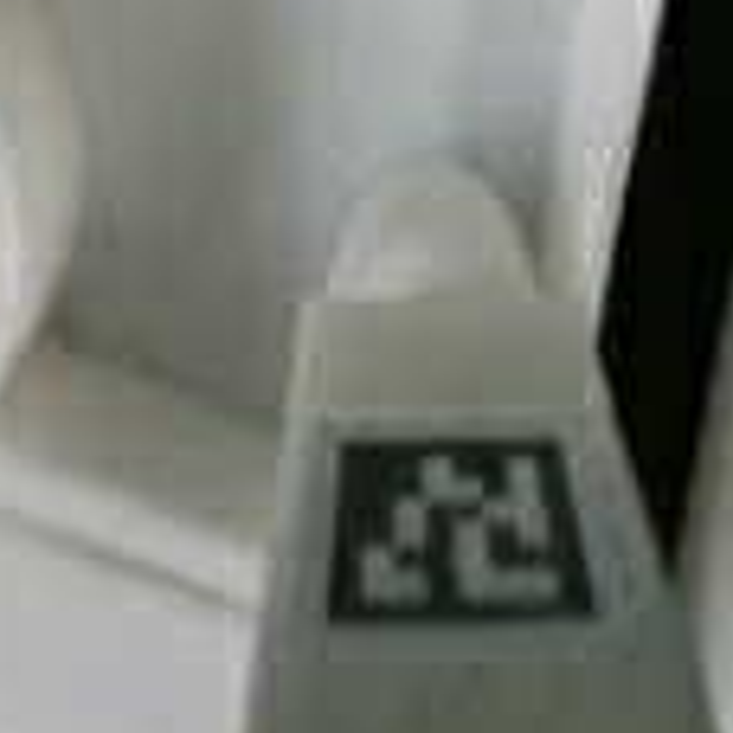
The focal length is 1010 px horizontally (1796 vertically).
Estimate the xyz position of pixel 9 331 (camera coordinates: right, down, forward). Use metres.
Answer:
(-0.046, -0.003, 0.132)

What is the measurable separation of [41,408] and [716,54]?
0.320ft

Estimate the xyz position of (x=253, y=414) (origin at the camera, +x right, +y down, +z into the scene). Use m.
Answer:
(-0.017, 0.004, 0.154)

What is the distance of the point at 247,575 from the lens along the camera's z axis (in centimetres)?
13.2

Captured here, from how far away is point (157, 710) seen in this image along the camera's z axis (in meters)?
0.133

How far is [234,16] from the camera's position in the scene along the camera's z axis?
0.473 feet

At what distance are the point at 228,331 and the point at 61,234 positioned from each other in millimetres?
25

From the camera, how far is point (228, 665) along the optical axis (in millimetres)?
133

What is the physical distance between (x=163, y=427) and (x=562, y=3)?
0.066 m

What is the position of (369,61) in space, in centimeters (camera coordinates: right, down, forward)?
(0.0, -2.4, 14.5)

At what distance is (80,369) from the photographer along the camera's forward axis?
149mm

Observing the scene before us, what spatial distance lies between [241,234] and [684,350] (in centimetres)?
6.7

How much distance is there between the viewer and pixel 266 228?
0.149 metres

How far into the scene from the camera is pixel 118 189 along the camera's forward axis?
0.486 feet

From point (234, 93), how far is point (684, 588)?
0.257ft

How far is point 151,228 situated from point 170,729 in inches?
1.64

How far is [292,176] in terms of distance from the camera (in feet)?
0.485

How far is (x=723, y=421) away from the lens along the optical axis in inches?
5.72
